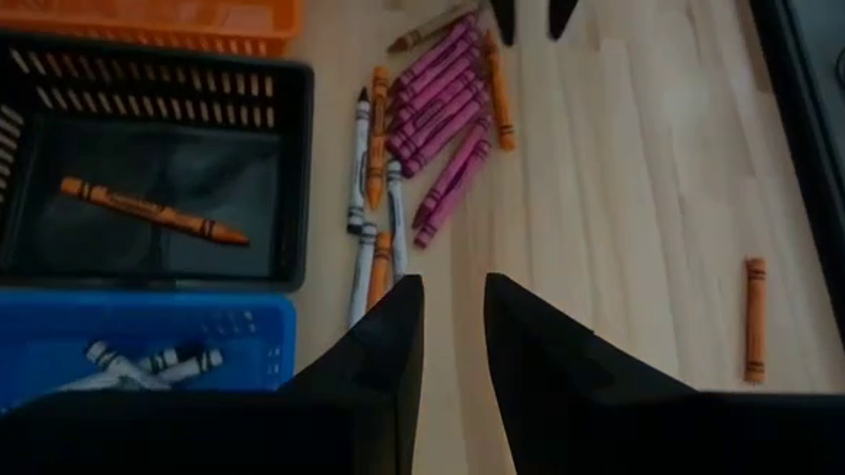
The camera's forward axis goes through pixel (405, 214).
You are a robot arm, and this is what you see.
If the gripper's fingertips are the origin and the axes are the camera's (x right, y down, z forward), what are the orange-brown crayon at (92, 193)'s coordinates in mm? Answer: [-167, -29, 122]
